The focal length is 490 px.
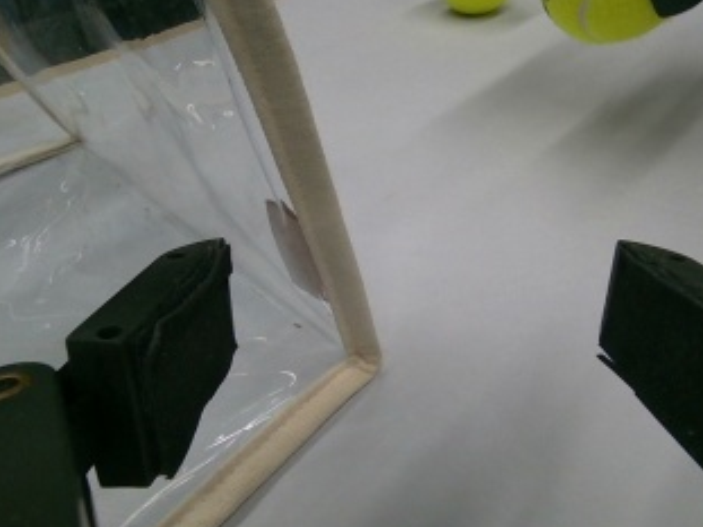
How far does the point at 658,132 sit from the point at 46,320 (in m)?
0.298

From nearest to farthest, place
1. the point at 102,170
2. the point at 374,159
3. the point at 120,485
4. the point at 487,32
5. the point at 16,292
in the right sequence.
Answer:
1. the point at 120,485
2. the point at 16,292
3. the point at 374,159
4. the point at 102,170
5. the point at 487,32

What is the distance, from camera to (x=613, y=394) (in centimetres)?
14.5

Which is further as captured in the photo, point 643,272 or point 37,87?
point 37,87

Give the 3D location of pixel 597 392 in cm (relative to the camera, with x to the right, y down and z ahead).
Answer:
(7.6, 4.0, 14.6)

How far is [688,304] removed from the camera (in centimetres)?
7.2

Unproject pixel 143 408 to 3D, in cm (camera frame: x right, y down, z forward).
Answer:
(-3.0, 2.1, 7.2)

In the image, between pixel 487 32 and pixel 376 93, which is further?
pixel 487 32

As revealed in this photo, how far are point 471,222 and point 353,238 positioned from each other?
0.168 feet

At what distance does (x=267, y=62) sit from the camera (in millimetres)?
99

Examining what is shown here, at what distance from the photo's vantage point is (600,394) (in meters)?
0.146

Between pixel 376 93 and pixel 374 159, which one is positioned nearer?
pixel 374 159

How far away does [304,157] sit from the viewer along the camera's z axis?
0.373ft

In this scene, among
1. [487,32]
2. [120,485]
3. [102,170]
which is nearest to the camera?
[120,485]

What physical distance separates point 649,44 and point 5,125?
1.426 ft

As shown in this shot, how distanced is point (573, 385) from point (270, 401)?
0.096 meters

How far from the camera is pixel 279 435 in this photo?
0.149 metres

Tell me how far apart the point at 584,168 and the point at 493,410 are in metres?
0.141

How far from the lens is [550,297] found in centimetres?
17.6

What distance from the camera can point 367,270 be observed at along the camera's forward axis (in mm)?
197

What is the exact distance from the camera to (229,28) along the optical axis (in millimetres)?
95

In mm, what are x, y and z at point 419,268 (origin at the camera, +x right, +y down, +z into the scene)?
(27, 2, 194)

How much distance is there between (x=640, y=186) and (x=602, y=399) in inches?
4.68
